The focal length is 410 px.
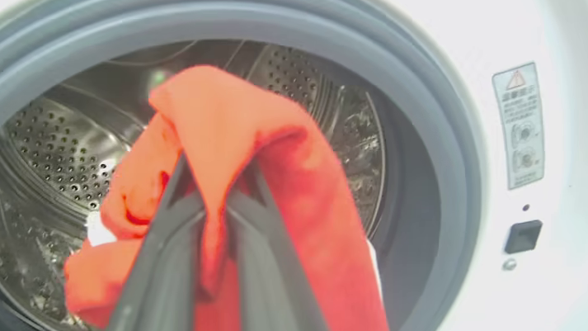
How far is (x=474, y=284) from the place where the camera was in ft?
1.00

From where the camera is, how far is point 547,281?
0.32 m

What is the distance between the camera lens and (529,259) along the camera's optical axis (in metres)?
0.31

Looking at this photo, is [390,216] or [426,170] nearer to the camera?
[426,170]

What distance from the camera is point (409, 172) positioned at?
0.27 m

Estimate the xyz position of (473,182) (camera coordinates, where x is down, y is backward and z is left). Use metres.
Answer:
(0.009, -0.258, -0.104)

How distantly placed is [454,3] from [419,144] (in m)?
0.08

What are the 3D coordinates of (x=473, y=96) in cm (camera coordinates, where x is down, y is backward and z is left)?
(-3.7, -23.1, -9.5)

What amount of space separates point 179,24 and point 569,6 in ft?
0.61

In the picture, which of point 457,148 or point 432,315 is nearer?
point 457,148

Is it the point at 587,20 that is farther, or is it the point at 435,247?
the point at 435,247

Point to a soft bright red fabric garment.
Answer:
[309,196]

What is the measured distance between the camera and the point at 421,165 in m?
0.26

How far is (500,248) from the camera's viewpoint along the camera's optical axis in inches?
11.65

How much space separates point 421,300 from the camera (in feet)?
0.97

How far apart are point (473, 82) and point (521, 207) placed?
4.02 inches

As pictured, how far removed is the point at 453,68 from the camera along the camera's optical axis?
219 mm

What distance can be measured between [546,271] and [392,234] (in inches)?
4.07
